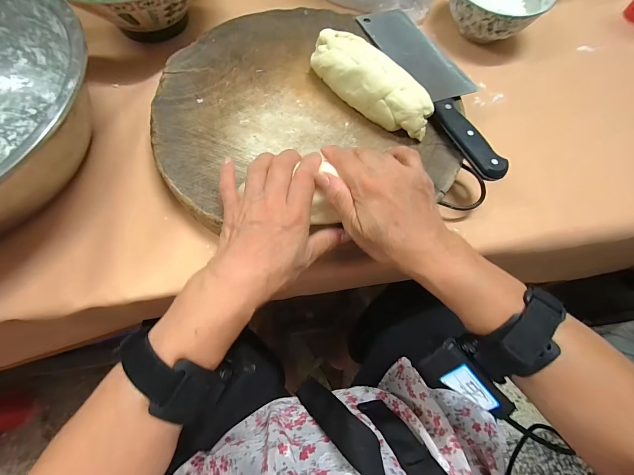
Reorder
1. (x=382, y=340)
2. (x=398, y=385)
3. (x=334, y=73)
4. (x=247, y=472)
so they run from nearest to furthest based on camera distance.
(x=247, y=472)
(x=334, y=73)
(x=398, y=385)
(x=382, y=340)

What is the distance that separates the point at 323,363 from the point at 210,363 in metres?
0.79

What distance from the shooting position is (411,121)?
0.32 meters

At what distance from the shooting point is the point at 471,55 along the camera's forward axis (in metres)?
0.46

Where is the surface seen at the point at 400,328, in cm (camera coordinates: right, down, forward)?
(12.7, 13.8, 46.1)

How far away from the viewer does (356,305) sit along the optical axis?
0.84 meters

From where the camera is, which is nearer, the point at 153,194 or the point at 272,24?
the point at 153,194

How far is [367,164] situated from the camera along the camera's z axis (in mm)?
257

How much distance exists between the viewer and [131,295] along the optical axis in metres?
0.30

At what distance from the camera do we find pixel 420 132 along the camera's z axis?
0.33 meters

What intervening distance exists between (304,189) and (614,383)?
0.25m

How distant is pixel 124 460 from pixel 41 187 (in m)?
0.25

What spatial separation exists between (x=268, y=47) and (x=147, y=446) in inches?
16.95

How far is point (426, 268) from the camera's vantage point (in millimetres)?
235

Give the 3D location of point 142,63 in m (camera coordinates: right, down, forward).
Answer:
(-0.250, -0.250, 0.434)

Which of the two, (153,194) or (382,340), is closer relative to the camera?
(153,194)

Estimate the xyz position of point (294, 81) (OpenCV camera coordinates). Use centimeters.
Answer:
(-2.7, -19.0, 36.9)

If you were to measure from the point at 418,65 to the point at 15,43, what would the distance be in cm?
50.5

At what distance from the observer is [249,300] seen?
218 mm

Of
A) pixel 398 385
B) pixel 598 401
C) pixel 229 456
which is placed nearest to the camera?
pixel 598 401

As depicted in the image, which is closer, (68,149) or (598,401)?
(598,401)

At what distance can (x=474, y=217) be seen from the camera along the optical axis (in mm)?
351

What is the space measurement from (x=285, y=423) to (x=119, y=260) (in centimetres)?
24.6
